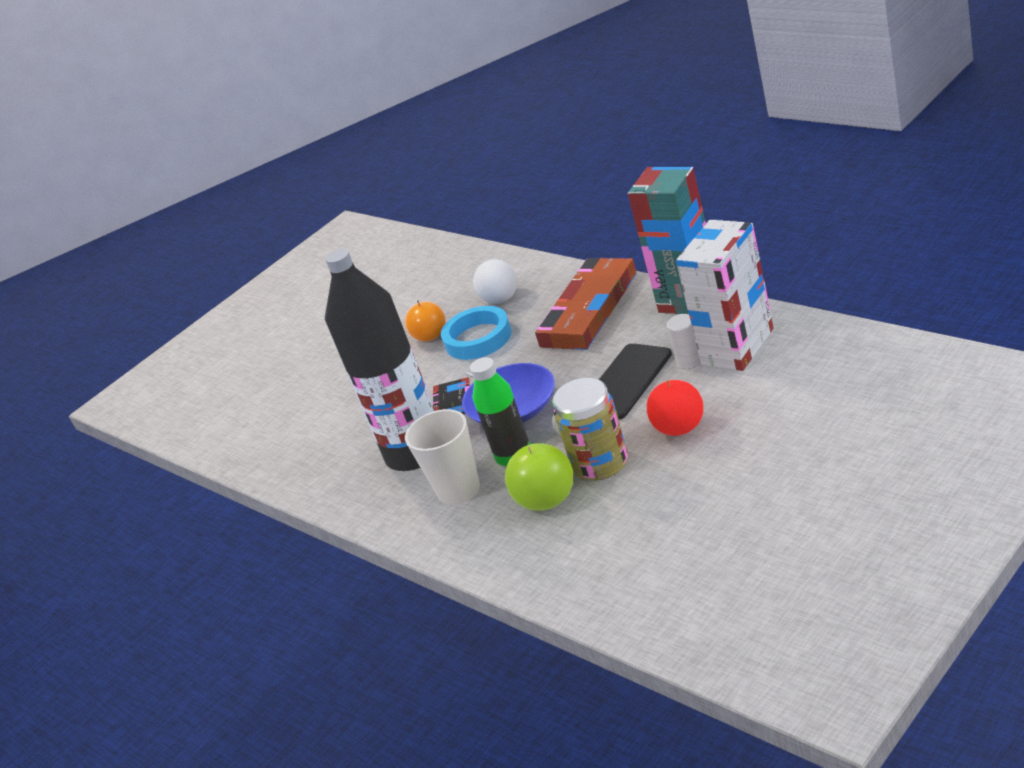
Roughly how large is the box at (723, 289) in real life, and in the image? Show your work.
Physical size ≈ 19.7 cm
Edge pixels: (709, 220), (740, 370)
Size in pixels = √((740 - 709)² + (370 - 220)²) = 153 px
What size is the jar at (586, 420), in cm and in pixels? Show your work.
Physical size ≈ 12.5 cm
Edge pixels: (574, 380), (605, 477)
Size in pixels = √((605 - 574)² + (477 - 380)²) = 102 px
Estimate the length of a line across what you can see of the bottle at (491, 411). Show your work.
Physical size ≈ 4.9 cm
Edge pixels: (479, 416), (515, 404)
Size in pixels = √((515 - 479)² + (416 - 404)²) = 38 px
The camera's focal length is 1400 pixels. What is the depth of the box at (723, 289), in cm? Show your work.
Depth = focal length × physical size / size in pixels = 1400 × 19.7 / 153 = 180.3 cm
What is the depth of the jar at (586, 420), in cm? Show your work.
Depth = focal length × physical size / size in pixels = 1400 × 12.5 / 102 = 171.6 cm
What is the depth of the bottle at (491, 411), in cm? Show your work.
Depth = focal length × physical size / size in pixels = 1400 × 4.9 / 38 = 180.5 cm
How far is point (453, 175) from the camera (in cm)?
400.8
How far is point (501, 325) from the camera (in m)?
2.022
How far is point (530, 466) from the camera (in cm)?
166.0
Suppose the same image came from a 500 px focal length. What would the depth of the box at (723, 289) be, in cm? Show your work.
Depth = focal length × physical size / size in pixels = 500 × 19.7 / 153 = 64.4 cm
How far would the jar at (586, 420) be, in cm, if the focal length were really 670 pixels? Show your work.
Depth = focal length × physical size / size in pixels = 670 × 12.5 / 102 = 82.1 cm
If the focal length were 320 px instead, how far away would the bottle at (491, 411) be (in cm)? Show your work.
Depth = focal length × physical size / size in pixels = 320 × 4.9 / 38 = 41.3 cm
